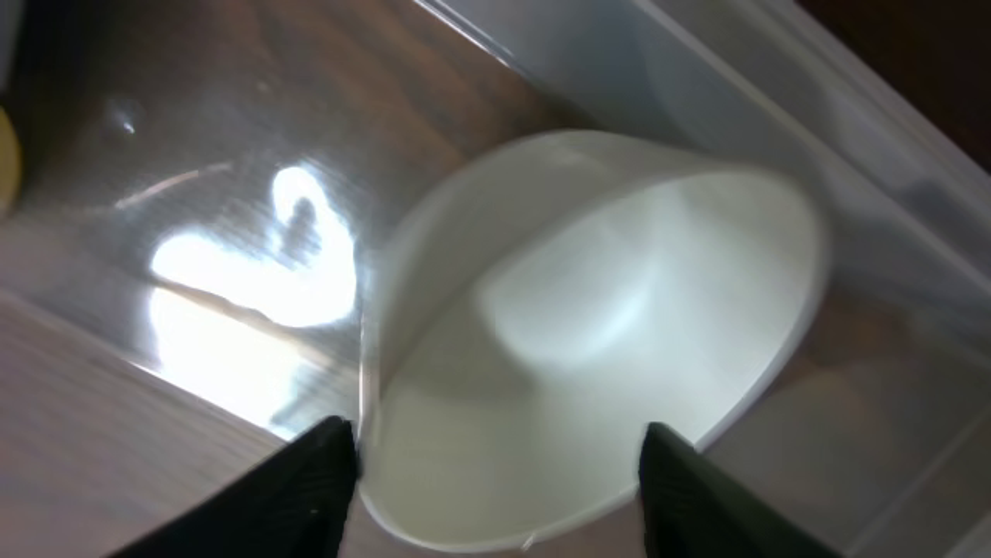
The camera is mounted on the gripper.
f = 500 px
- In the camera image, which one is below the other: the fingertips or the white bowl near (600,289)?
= the fingertips
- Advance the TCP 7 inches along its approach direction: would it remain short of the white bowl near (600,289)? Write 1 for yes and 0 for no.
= 0
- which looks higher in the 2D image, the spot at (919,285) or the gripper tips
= the spot at (919,285)
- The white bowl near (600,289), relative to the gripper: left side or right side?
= right
